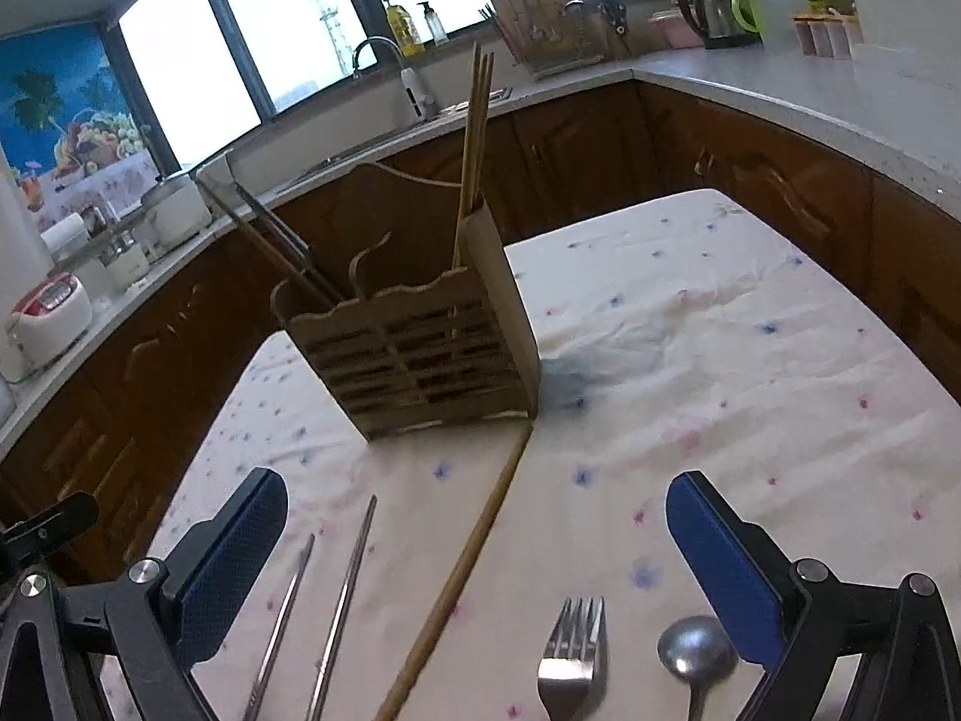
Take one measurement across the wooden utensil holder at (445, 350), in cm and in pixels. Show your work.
Physical size ≈ 13.2 cm
Edges: (376, 244), (439, 422)
Size in pixels = √((439 - 376)² + (422 - 244)²) = 189 px
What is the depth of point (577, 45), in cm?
132.7
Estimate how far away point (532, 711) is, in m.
0.15
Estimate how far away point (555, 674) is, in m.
0.16
